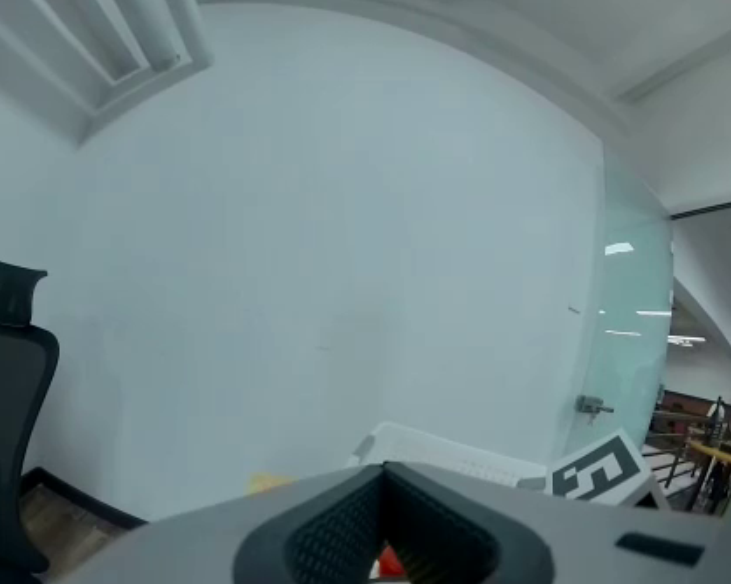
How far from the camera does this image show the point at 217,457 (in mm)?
787

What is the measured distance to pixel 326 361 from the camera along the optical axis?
882mm

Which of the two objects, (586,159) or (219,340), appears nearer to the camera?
(219,340)

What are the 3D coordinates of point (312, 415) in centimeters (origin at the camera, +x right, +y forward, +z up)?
(-19.5, 85.5, -43.2)

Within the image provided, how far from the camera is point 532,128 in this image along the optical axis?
113.4 centimetres

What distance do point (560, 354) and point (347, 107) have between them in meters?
1.449

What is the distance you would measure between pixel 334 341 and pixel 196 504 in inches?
35.01

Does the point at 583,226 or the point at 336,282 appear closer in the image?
the point at 336,282

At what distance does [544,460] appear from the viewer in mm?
985

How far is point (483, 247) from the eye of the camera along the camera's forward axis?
1.015 meters

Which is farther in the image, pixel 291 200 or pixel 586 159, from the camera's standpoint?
pixel 586 159

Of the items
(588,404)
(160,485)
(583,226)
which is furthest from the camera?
(583,226)

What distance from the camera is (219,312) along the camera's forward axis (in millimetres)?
845

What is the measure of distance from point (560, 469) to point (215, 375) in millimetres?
973

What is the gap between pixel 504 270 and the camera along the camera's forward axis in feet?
3.356

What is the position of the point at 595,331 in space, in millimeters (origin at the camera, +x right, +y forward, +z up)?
(1220, 1092, -172)

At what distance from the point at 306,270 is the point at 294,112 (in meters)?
0.644

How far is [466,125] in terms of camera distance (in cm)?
106.2

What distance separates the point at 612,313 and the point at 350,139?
5.225 feet

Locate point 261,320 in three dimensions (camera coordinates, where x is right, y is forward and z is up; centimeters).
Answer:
(-35.5, 86.3, -9.2)

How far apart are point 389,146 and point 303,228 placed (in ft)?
1.560

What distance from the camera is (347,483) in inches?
3.33

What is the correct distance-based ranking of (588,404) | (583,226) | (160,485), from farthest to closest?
1. (583,226)
2. (588,404)
3. (160,485)
